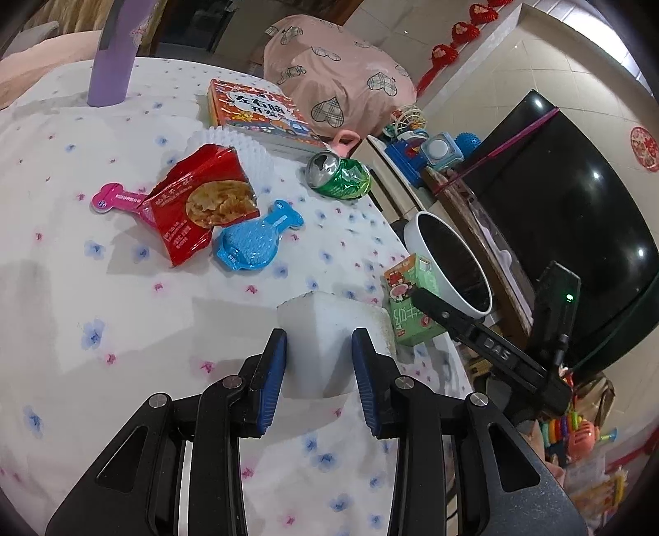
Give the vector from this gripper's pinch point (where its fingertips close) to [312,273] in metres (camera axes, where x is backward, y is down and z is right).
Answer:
(-0.097, -0.032, -0.003)

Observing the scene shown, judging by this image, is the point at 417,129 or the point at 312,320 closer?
the point at 312,320

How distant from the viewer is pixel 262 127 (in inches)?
11.03

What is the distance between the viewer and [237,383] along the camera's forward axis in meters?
0.077

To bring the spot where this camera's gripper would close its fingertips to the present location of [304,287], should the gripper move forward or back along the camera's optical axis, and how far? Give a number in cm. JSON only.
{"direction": "forward", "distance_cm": 8.3}

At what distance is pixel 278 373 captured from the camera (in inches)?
3.76

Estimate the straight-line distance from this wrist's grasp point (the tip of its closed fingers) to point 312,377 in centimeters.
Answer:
2.6

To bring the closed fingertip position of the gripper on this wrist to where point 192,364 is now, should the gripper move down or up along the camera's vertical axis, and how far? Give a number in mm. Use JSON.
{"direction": "down", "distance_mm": 21}

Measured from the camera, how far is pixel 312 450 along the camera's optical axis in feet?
0.448

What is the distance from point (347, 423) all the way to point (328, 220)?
8.29 inches

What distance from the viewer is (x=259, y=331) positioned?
6.67 inches

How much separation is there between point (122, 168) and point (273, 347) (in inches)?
8.52

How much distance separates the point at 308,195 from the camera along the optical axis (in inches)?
11.51

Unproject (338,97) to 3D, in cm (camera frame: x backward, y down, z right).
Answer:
(-118.8, -97.1, 12.3)

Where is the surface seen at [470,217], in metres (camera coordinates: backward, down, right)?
(-0.983, -0.244, 0.697)

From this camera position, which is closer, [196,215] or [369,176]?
[196,215]

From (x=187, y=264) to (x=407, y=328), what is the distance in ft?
0.646

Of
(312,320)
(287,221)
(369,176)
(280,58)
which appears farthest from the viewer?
(280,58)

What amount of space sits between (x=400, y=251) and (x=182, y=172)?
27.4 cm

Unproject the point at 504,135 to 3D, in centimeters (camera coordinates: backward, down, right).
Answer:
(-83.5, -64.9, 89.6)

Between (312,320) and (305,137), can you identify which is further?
(305,137)

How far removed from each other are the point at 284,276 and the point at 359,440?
145mm

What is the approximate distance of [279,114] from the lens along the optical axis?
1.106 ft

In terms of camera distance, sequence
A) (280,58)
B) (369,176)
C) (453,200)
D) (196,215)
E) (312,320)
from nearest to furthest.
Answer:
(312,320) → (196,215) → (369,176) → (453,200) → (280,58)

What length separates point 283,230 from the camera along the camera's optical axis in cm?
23.4

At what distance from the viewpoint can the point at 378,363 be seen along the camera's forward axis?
9.1 cm

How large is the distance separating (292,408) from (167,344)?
3.51 inches
